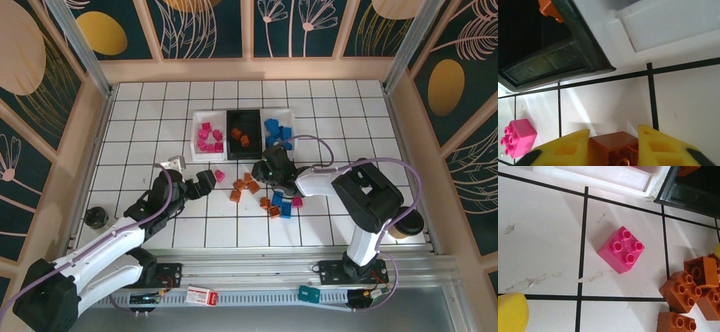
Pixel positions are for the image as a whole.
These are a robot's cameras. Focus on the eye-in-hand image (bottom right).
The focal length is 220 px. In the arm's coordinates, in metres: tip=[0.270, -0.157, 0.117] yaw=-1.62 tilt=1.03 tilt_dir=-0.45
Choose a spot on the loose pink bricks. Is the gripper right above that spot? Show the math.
Loose pink bricks: at (621, 249)
Spot straight below the gripper: (561, 315)
Error right in the picture ≈ 0.038 m
Error up in the picture ≈ 0.056 m
Picture right, in the arm's axes = (cos(yaw), sin(yaw)) = (cos(-1.62), sin(-1.62)) = (-0.049, -0.999)
Picture up, in the arm's axes = (-sin(yaw), cos(yaw)) = (0.999, -0.049)
Move = error right · picture right + error up · picture up = 0.038 · (-0.049, -0.999) + 0.056 · (0.999, -0.049) = (0.054, -0.041) m
Goal = tip + move = (0.270, -0.157) + (0.054, -0.041) = (0.324, -0.198) m
Length of the move = √(0.054² + (-0.041)²) = 0.068 m
Lined up (within 0.02 m)? 0.068 ≥ 0.02, so no
